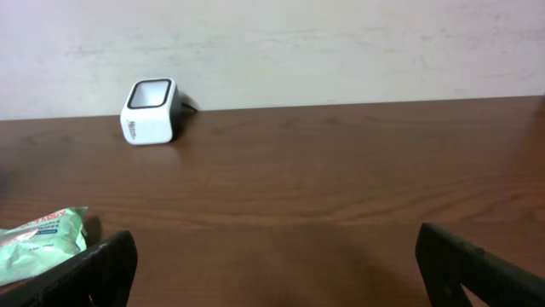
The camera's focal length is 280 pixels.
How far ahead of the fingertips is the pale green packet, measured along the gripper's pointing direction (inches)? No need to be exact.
5
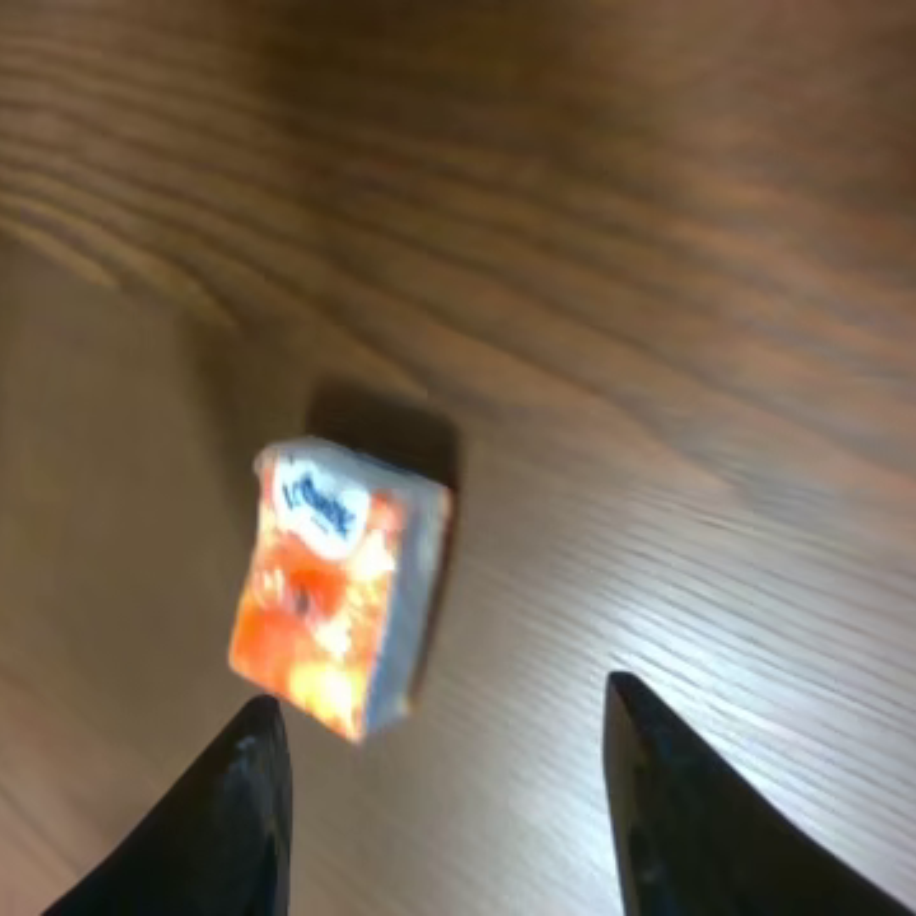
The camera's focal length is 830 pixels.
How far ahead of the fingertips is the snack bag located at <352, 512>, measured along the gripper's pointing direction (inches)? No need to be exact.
5
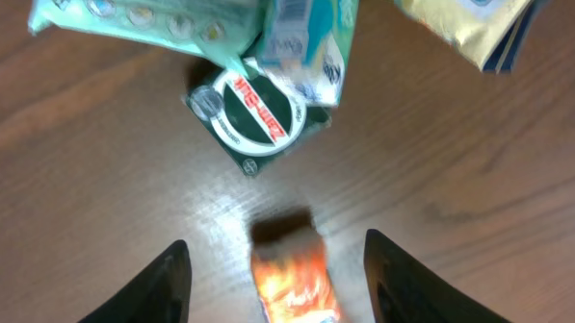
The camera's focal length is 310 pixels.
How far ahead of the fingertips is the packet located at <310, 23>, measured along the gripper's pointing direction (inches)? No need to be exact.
3
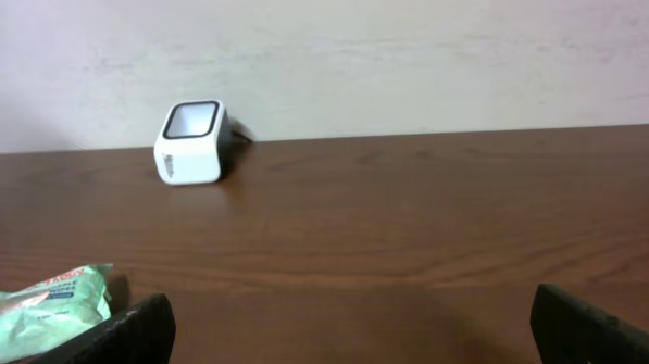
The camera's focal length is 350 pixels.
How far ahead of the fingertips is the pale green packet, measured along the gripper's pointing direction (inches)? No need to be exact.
5
